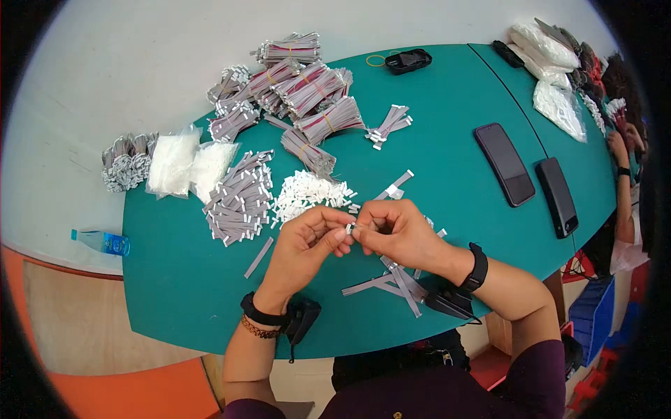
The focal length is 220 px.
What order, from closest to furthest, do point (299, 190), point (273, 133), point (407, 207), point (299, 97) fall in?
point (407, 207) → point (299, 97) → point (299, 190) → point (273, 133)

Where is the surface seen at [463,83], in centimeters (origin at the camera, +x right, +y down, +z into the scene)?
(29.6, -26.3, 34.6)

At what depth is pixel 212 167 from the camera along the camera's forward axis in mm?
389

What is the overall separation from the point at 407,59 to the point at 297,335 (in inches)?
22.59

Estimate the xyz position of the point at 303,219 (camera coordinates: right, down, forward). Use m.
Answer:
(-0.027, 0.018, 0.243)

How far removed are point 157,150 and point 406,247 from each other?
1.857 ft

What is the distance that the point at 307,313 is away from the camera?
10.36 inches

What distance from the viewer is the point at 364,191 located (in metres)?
0.343

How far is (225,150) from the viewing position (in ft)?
1.313

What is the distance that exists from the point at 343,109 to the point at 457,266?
0.865ft

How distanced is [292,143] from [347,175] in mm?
109

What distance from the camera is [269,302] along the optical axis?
9.10 inches

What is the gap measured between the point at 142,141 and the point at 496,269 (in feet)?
2.826

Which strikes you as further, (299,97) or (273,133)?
(273,133)

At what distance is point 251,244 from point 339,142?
239 millimetres

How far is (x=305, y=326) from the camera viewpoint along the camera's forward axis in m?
0.268

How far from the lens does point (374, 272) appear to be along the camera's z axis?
30.5 cm

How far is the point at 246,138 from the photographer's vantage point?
0.435 meters

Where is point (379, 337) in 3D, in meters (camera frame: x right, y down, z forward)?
(0.083, 0.213, 0.287)

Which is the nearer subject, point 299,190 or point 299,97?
point 299,97

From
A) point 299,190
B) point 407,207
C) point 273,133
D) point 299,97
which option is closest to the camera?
point 407,207

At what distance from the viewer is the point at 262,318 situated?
0.797 feet
